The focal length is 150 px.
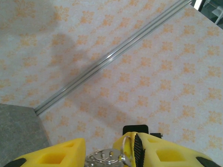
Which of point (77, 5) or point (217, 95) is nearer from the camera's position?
point (77, 5)

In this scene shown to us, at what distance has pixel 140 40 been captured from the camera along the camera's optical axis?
744mm

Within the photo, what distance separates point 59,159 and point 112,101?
2.076 ft

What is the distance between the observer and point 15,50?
0.432 meters

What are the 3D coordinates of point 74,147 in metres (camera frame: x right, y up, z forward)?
(-0.019, -0.033, 0.074)

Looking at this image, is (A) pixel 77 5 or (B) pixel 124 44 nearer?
(A) pixel 77 5

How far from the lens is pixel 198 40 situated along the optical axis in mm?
676

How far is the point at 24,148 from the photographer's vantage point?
53.1cm

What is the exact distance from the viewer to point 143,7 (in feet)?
1.999

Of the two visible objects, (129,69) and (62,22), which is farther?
(129,69)

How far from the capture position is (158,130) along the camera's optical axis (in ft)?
2.042

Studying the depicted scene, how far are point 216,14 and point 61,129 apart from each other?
2.739m

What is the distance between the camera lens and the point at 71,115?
731 millimetres

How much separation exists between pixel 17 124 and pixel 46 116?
7.44 inches

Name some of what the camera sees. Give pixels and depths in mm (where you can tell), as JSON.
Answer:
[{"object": "keyring", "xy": [104, 157]}, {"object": "silver metal rail", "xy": [114, 55], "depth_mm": 742}]

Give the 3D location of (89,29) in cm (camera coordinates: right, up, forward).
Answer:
(-7.9, 19.6, 53.8)

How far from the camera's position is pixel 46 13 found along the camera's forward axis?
0.401m

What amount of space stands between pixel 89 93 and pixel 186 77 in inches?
17.80
